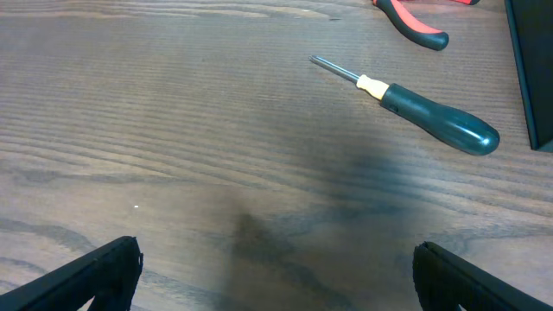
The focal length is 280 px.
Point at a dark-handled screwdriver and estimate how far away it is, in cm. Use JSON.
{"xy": [450, 123], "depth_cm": 18.1}
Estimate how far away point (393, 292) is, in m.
0.155
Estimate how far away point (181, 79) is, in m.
0.254
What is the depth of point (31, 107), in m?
0.264
